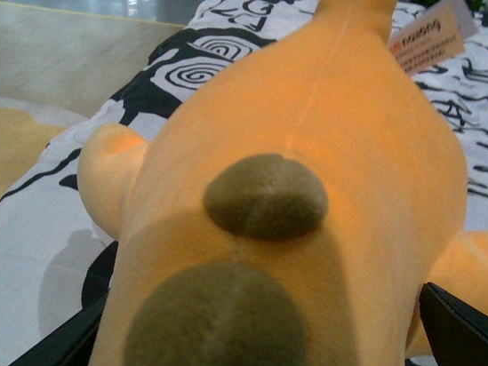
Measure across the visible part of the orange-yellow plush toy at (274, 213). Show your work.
Actual size ~ 14.5 cm
Edge pixels: (91, 213), (464, 213)
Size in pixels = 464 - 91 = 373 px
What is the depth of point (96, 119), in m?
0.305
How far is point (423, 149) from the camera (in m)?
0.110
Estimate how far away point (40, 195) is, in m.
0.214
